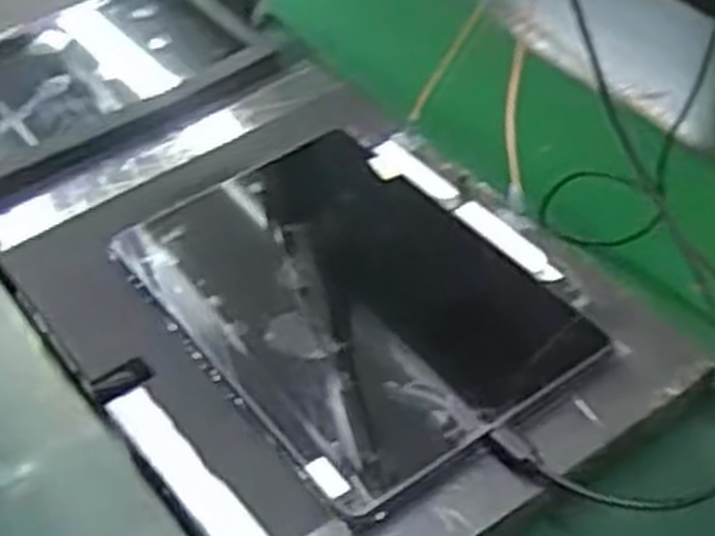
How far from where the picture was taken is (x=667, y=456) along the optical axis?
51.8 centimetres

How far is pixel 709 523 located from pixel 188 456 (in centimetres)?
25.5

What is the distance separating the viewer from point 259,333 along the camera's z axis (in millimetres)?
555

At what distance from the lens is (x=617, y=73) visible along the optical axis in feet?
2.77

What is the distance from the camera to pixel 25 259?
638mm

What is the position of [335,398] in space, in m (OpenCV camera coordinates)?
(-0.011, 0.065, 0.521)

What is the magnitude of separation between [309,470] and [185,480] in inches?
2.77

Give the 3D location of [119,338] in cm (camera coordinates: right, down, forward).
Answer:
(-12.7, 3.8, 57.4)

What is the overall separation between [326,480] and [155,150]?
0.31 meters

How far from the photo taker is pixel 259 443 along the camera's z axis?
51.5 cm

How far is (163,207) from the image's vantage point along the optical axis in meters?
0.65

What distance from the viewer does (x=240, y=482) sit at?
50.5 centimetres

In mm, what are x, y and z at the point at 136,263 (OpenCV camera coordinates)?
(-124, -2, 605)

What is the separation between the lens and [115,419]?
545 millimetres

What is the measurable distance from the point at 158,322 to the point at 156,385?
0.04 m

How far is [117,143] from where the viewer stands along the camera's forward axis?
2.345 ft
